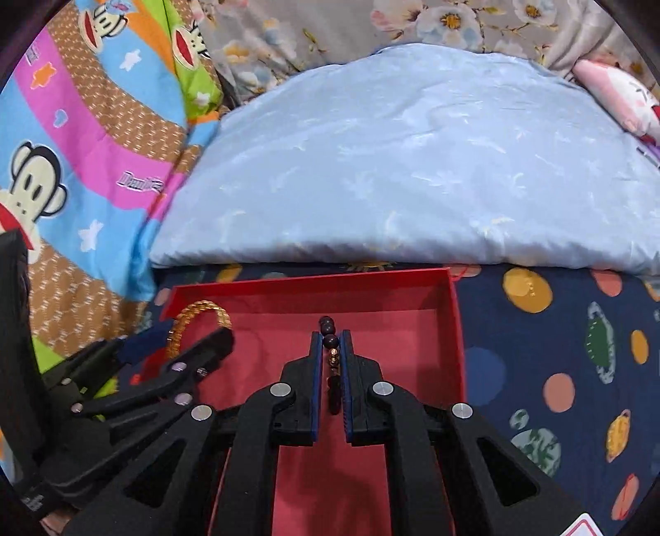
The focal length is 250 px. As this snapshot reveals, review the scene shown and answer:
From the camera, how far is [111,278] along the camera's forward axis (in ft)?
0.84

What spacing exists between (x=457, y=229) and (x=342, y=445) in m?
0.18

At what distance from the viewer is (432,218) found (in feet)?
0.63

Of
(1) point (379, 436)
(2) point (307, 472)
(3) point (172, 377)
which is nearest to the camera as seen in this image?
(1) point (379, 436)

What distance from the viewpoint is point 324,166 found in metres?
0.28

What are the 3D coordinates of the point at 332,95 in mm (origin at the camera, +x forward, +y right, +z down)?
(483, 3, -422)

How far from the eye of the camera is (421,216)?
0.20m

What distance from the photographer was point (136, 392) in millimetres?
75

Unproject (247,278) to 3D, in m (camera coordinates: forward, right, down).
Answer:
(0.259, -0.088, 0.001)

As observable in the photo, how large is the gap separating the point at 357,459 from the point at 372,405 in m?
0.10

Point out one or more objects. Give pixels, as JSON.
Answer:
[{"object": "tray", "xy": [449, 321]}, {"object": "bangle", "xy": [198, 309]}, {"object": "dark beaded bracelet", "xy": [328, 330]}, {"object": "navy spotted sheet", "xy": [557, 338]}]

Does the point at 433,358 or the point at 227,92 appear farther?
the point at 227,92

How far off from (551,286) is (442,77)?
0.56 metres

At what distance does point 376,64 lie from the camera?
0.57 metres

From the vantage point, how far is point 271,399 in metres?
0.07

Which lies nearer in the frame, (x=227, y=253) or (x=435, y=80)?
(x=227, y=253)

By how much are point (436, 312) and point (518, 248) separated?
87 millimetres

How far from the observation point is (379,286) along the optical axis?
0.558 ft
